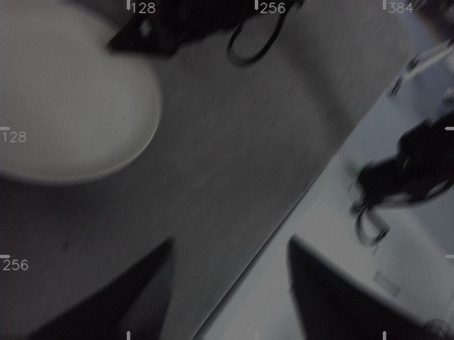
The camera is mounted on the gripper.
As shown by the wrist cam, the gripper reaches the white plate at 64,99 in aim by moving up.
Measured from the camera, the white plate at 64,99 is 0.33 meters away.
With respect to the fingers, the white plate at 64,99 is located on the left.
